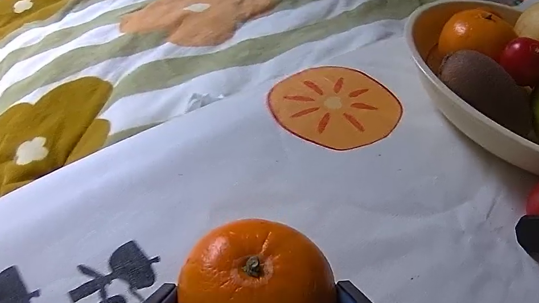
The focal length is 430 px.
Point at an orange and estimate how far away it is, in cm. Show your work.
Location: (256, 285)
Edges: (177, 297), (335, 297)
Span in pixels = 335 - 177 = 158 px
Physical span ~ 5.1 cm
Depth = focal length * physical span / span in pixels = 430 * 5.1 / 158 = 13.9 cm
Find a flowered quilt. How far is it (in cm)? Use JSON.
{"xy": [114, 46], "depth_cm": 66.6}
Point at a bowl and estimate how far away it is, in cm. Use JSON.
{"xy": [424, 25], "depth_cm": 27.2}
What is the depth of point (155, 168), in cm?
23.4
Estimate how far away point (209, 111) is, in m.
0.265
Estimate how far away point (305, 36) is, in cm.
66.7
